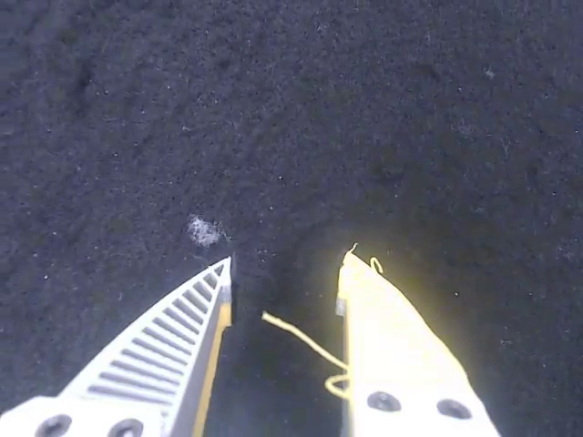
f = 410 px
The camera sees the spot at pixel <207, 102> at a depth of 17 cm.
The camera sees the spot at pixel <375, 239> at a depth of 17 cm.
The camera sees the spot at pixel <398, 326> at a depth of 10 cm.
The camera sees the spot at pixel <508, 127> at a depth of 19 cm.
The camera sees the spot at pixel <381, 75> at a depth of 18 cm.
